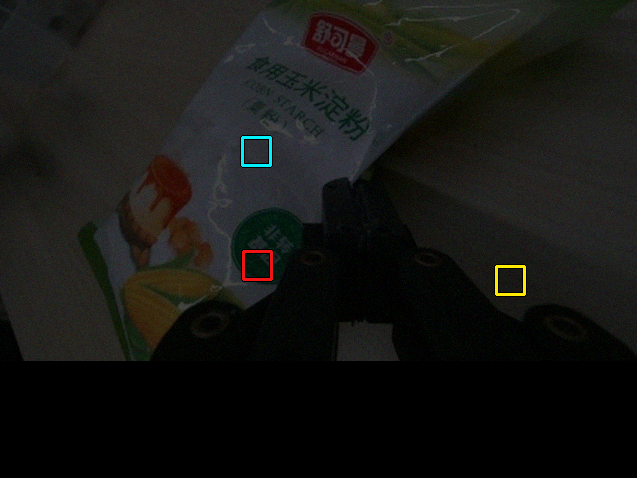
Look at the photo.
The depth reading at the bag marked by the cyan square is 113 mm.
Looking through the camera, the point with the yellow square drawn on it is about 101 mm away.
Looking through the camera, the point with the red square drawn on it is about 93 mm away.
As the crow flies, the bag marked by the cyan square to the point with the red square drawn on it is 40 mm.
